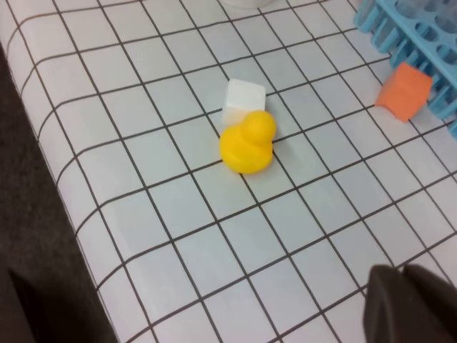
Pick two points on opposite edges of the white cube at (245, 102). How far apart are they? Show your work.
Real size ≈ 3.4 cm
Endpoints: (225, 101), (264, 104)
Size in pixels = √((264 - 225)² + (104 - 101)²) = 39 px
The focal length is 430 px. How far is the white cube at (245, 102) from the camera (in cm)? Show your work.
Depth = focal length · real size / size in pixels = 430 · 3.4 / 39 = 37.5 cm
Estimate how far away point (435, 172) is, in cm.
41.3
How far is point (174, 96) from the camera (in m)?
0.383
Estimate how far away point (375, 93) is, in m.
0.447
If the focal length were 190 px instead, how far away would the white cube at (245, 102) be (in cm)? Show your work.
Depth = focal length · real size / size in pixels = 190 · 3.4 / 39 = 16.6 cm
